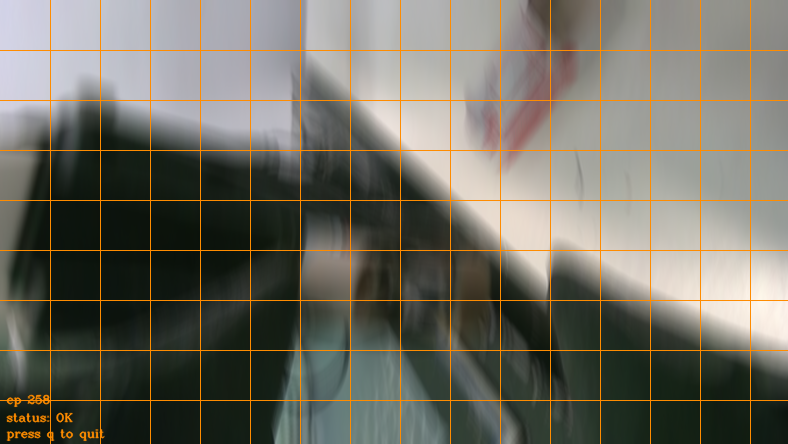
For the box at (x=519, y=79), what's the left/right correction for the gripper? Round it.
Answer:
My estimate is 4 cm to the right.
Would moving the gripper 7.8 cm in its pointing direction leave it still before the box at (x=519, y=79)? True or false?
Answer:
True.
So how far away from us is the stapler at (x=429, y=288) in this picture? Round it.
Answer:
Roughly 14 cm from the viewpoint.
